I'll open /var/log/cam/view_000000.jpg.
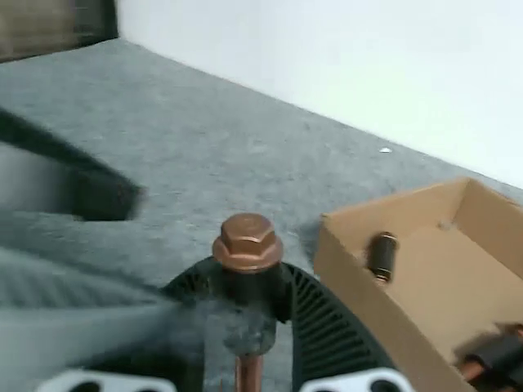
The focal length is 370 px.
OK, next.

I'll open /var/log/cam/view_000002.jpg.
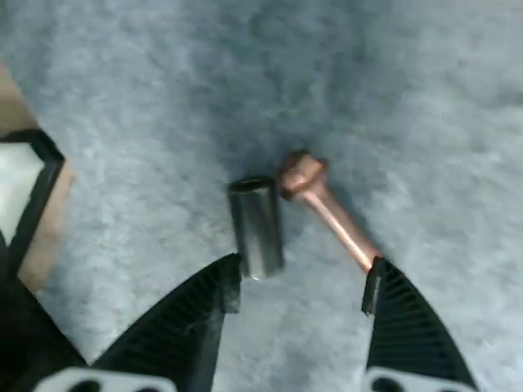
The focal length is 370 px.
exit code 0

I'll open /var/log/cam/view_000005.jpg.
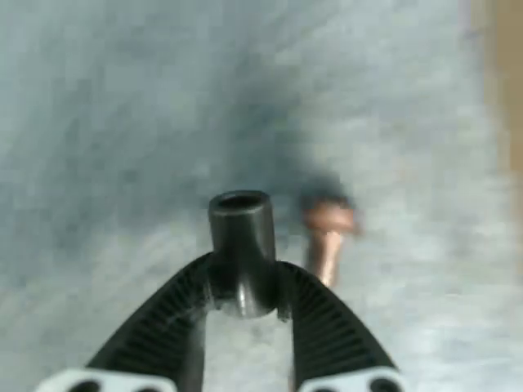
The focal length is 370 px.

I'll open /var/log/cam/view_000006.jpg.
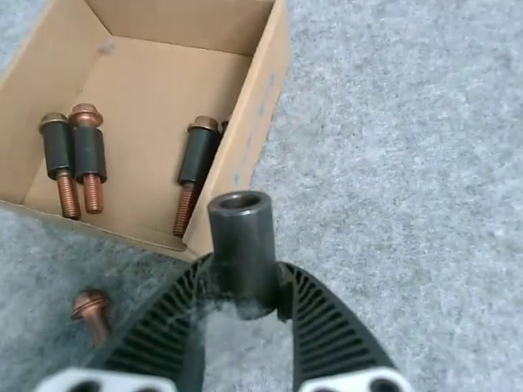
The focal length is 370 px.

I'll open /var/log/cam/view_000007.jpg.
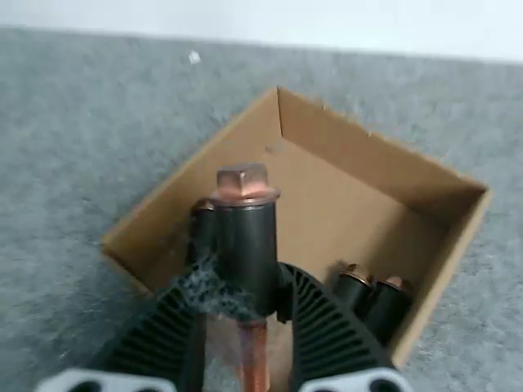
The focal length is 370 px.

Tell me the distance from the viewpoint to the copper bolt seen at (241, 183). 10.2 centimeters.
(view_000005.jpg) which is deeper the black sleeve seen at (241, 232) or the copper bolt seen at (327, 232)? The copper bolt.
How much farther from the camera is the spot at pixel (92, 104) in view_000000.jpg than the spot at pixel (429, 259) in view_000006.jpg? 27.7 centimeters.
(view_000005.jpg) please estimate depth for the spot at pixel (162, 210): 13.1 centimeters.
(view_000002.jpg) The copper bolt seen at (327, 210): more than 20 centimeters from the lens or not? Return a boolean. False
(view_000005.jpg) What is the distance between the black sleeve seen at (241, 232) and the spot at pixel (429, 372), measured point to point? 9.9 centimeters.
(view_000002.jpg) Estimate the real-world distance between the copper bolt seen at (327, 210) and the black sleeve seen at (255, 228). 2.7 centimeters.
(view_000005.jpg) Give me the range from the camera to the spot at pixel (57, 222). 13.0 centimeters.
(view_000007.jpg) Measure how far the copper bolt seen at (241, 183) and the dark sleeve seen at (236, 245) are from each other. 1.8 centimeters.
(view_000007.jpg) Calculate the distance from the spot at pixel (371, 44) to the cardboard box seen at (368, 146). 16.4 centimeters.
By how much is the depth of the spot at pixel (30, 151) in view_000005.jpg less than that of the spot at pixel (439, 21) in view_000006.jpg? 12.2 centimeters.
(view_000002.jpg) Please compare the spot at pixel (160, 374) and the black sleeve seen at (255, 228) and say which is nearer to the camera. The spot at pixel (160, 374).
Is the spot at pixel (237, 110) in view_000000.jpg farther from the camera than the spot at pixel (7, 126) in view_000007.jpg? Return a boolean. True
